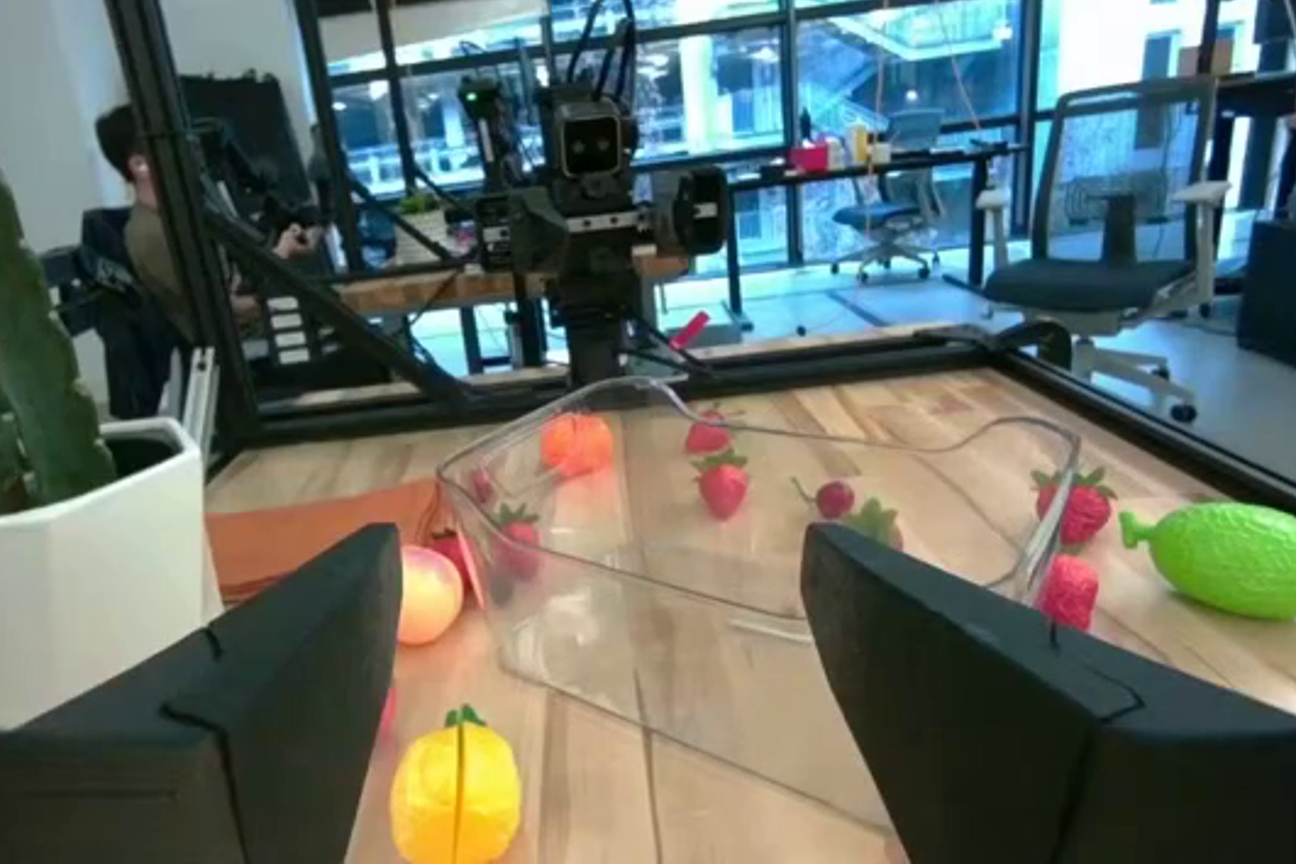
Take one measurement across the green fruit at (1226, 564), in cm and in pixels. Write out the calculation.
Physical span ≈ 4.9 cm
Edges: (1226, 504), (1226, 608)
Apparent span = 608 - 504 = 104 px
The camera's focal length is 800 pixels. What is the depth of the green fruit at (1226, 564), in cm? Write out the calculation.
Distance from the camera = focal length · physical span / apparent span = 800 · 4.9 / 104 = 37.7 cm
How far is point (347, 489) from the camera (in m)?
0.661
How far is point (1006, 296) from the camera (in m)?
2.461
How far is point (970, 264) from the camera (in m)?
3.502
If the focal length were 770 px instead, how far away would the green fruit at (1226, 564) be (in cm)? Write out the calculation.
Distance from the camera = focal length · physical span / apparent span = 770 · 4.9 / 104 = 36.3 cm
